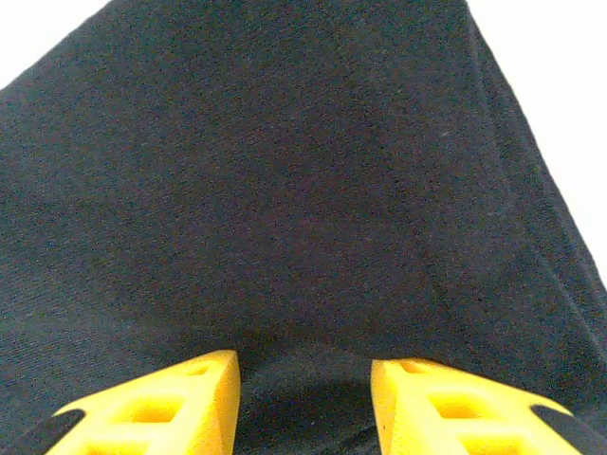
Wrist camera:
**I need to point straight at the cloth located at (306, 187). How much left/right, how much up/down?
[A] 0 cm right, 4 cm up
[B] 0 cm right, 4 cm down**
A

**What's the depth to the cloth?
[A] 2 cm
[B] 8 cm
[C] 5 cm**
B

